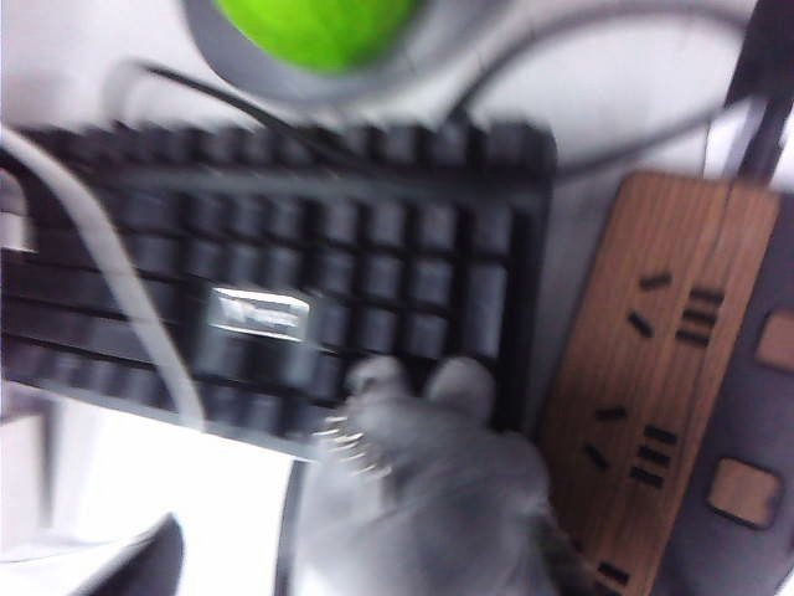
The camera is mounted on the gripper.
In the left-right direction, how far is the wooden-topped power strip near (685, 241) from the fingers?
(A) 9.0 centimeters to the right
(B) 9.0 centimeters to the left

(A)

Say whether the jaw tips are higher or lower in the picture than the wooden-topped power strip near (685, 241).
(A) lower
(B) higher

(A)

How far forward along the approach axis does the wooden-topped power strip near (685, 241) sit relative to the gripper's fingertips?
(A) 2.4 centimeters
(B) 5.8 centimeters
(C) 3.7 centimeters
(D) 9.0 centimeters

(D)

